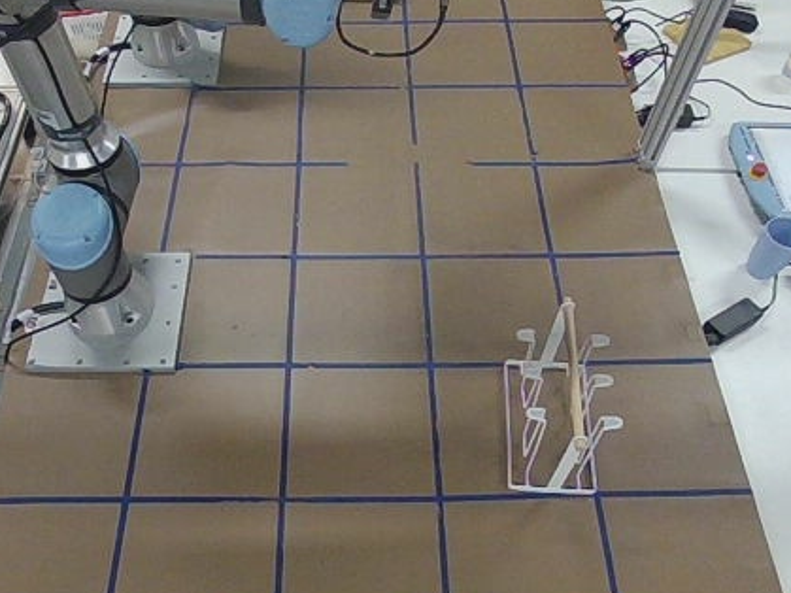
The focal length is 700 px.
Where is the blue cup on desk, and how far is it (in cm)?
(784, 237), 131.2 cm
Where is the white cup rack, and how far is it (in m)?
(554, 433), 1.107 m
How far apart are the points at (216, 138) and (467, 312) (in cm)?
66.5
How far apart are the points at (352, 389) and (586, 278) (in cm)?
48.4
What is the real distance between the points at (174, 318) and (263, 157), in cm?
43.0
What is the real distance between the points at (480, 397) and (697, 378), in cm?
36.5
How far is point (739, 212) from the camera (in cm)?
144.8
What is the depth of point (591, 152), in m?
1.43
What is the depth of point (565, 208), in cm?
135.2
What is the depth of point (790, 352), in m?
1.27
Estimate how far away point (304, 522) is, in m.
1.04
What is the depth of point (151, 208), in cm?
135.9
